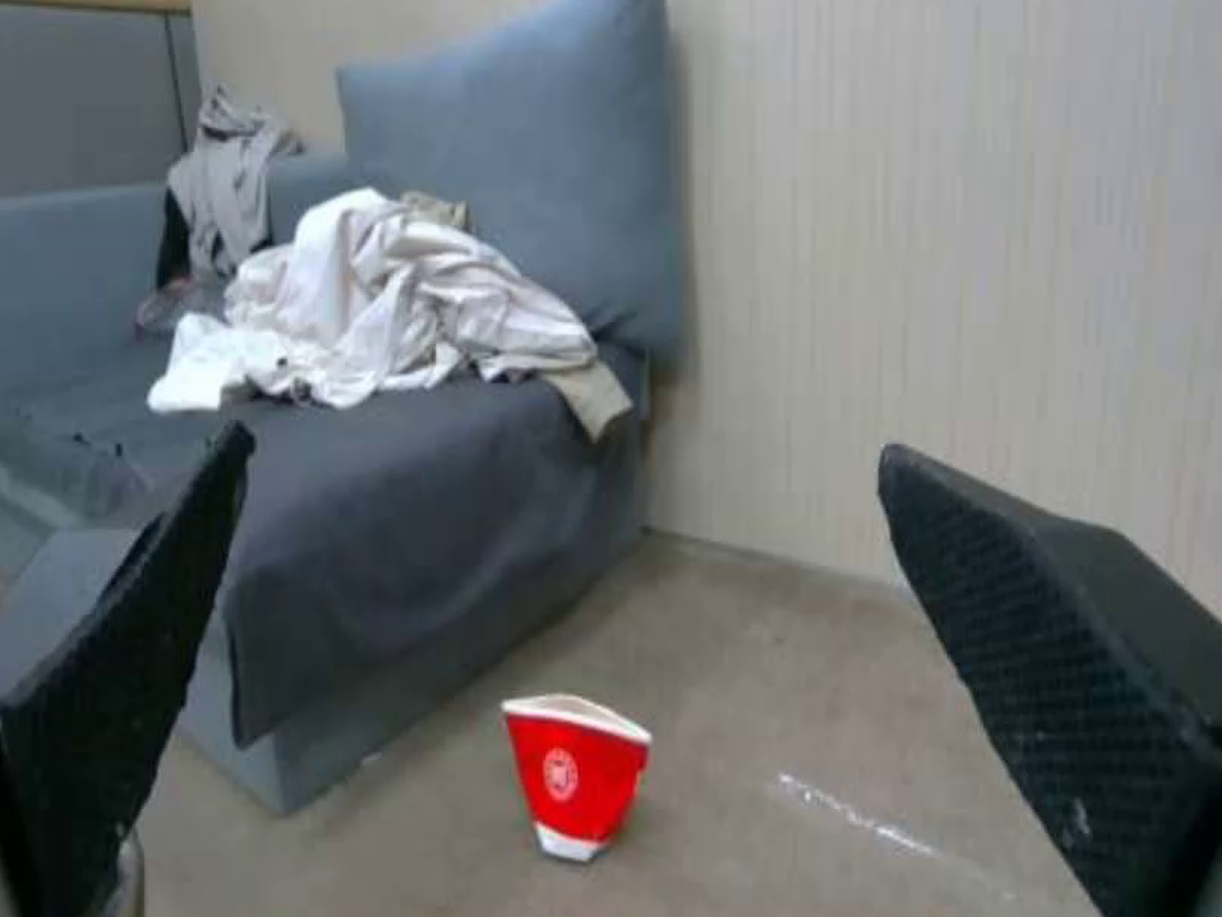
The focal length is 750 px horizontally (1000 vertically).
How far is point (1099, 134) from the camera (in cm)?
81.7
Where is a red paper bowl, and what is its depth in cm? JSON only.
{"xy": [575, 776], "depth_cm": 70.4}
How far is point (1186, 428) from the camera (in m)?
0.82
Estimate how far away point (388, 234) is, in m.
1.06
